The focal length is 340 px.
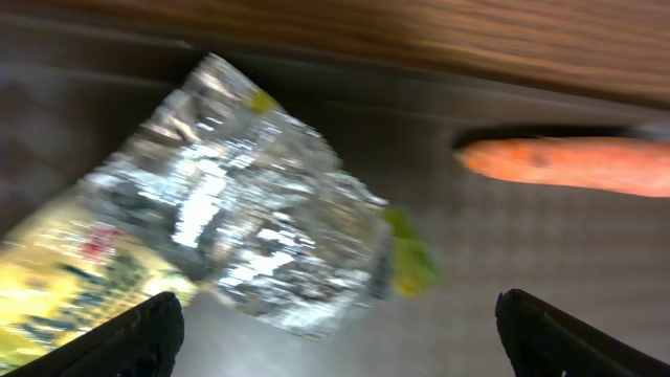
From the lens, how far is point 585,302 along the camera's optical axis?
19.0 cm

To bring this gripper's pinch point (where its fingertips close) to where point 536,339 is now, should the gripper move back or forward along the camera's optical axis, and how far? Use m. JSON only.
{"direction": "back", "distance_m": 0.018}

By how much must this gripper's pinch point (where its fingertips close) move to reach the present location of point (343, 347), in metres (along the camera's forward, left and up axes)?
(0.054, -0.004, -0.036)

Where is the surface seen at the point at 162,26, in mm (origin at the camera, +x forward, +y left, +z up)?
(119, 62, 58)

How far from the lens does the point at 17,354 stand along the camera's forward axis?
10.8 centimetres

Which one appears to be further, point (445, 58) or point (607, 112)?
point (607, 112)

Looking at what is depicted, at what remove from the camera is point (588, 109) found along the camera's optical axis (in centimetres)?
17.7

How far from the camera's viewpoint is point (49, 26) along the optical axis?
0.108m

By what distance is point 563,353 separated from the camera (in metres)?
0.069

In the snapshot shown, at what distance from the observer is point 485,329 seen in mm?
171

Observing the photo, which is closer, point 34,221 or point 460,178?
point 34,221

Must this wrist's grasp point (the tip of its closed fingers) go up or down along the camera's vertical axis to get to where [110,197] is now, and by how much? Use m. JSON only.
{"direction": "up", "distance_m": 0.031}

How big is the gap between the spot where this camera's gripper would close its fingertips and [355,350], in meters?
0.068

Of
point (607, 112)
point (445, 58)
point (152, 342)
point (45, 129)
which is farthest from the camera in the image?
point (607, 112)

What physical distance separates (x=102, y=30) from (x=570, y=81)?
0.211 m

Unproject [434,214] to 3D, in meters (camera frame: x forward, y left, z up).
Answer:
(0.157, -0.045, -0.011)

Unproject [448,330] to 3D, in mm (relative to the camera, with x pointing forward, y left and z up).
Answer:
(164, -54, -68)

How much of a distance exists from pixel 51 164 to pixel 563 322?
0.509 feet

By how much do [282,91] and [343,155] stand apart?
0.035m

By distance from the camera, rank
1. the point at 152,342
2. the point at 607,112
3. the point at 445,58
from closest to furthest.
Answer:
the point at 152,342, the point at 445,58, the point at 607,112

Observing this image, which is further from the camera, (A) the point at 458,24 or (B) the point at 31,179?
(A) the point at 458,24

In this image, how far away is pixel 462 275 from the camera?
0.538 ft

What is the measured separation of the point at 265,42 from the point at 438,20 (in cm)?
7.9

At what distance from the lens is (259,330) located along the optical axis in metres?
0.138

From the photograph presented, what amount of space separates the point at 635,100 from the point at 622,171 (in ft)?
0.222

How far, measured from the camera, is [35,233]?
0.104 m

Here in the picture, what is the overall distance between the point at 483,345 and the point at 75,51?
8.34 inches
